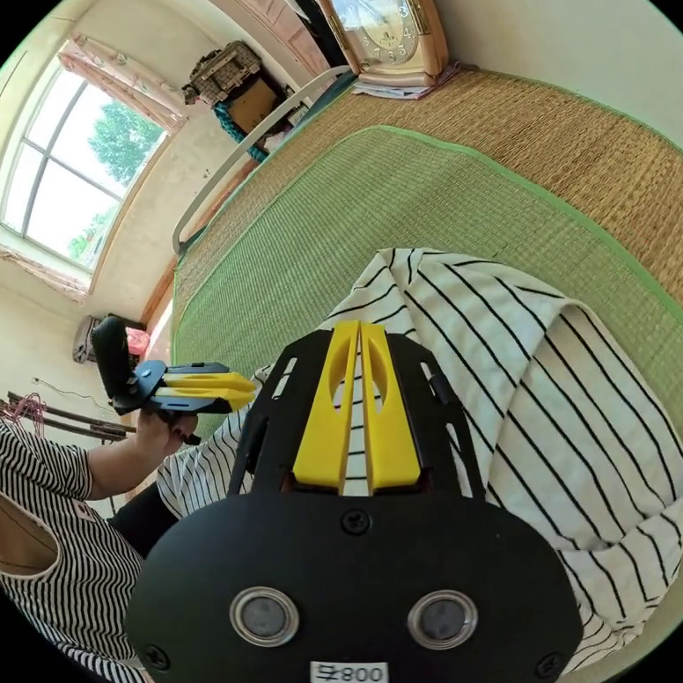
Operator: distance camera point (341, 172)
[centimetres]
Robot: 37.4 centimetres.
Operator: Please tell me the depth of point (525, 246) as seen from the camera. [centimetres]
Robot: 17.7 centimetres.
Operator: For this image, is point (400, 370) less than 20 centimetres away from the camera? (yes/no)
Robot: Yes.
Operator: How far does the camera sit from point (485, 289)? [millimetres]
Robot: 189 millimetres.
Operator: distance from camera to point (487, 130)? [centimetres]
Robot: 22.0 centimetres.
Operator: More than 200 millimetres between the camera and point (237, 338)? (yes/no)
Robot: Yes.
